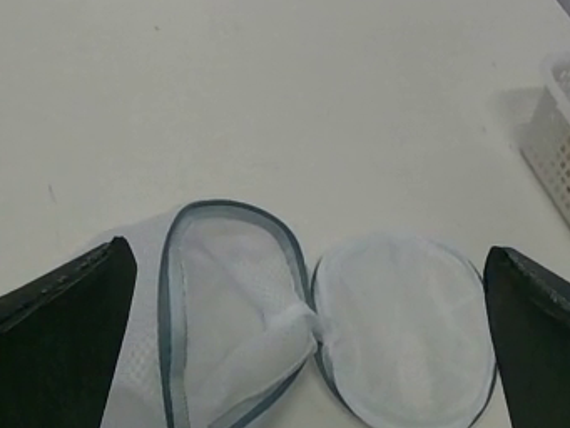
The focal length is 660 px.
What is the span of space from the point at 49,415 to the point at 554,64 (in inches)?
23.84

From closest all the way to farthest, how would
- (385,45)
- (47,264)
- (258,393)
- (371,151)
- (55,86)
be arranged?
(258,393) → (47,264) → (55,86) → (371,151) → (385,45)

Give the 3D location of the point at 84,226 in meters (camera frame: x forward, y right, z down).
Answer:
(0.481, -0.143, 0.008)

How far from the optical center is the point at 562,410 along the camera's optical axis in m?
0.10

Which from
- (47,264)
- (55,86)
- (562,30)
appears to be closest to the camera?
(47,264)

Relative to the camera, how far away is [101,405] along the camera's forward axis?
0.14m

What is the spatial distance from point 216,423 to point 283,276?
123 millimetres

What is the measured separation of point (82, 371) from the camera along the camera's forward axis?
0.12 meters

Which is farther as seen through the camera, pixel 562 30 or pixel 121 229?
pixel 562 30

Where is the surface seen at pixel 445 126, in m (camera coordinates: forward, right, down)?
(0.668, 0.168, -0.092)

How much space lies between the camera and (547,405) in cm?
10.7

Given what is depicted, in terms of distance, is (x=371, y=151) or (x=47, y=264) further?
(x=371, y=151)

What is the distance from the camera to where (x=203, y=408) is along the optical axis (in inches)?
15.31

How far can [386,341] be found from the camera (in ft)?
1.66

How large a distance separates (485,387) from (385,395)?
79mm

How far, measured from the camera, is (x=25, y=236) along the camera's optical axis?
0.46m

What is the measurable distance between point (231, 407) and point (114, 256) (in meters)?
0.28

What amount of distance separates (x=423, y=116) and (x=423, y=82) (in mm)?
53

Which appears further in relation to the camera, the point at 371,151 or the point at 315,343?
the point at 371,151

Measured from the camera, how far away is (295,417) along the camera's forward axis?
1.485 feet

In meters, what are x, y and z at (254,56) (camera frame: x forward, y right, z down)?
(0.634, -0.029, -0.154)

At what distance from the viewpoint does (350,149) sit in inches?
23.88

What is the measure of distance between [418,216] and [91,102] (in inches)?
11.74
